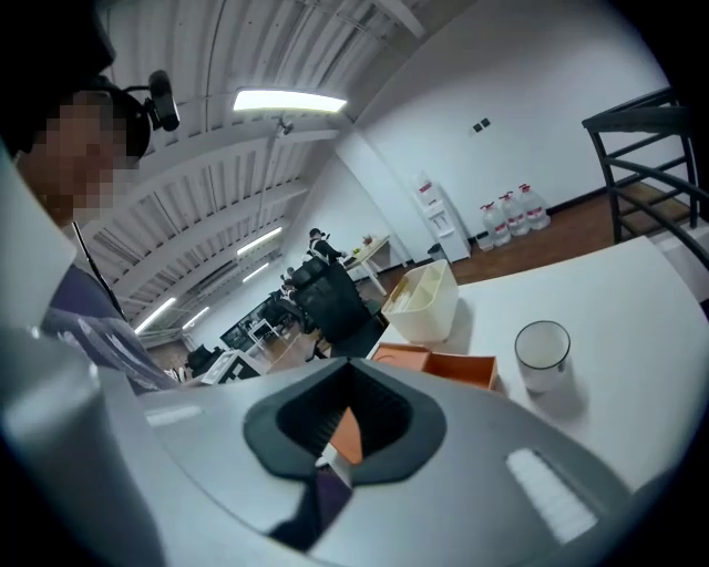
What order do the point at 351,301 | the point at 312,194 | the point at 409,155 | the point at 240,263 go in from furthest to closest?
1. the point at 240,263
2. the point at 312,194
3. the point at 409,155
4. the point at 351,301

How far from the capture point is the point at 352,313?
1415mm

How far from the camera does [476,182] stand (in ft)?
5.70

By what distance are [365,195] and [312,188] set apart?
144.7 cm

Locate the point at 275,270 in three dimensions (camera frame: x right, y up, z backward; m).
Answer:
(-2.538, 0.312, -5.083)

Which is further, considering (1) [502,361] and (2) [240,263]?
(2) [240,263]

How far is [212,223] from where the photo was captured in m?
2.56

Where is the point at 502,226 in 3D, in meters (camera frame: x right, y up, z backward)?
(1.894, 0.691, -1.669)

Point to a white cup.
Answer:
(543, 349)

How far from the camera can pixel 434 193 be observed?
203.8 centimetres

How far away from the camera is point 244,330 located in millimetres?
4308

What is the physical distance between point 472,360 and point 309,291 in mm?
1377

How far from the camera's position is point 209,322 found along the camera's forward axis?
4148 millimetres

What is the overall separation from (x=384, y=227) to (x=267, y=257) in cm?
391.1

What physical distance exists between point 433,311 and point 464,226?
2534 millimetres

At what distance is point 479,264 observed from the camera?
186.6cm

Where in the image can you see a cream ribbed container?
(427, 301)

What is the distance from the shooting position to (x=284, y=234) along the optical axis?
5062 millimetres

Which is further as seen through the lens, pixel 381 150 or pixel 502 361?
pixel 381 150
